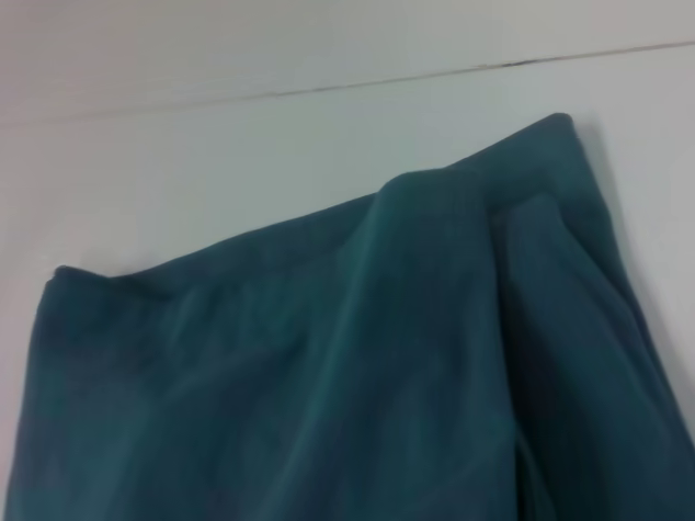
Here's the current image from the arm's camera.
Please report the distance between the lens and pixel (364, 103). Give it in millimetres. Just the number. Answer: 352
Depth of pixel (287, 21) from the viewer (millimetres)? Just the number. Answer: 414
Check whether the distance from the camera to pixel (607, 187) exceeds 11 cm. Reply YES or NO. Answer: YES
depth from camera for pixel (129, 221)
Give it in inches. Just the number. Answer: 15.3
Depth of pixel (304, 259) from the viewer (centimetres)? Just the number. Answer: 31.6
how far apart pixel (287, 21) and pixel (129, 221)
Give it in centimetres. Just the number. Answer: 15.6
